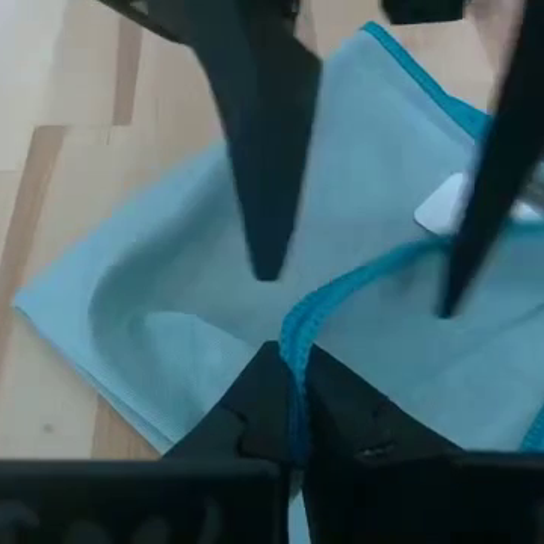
How big is the gap between the gripper tips and the light blue microfiber towel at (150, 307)?
Answer:
83 mm
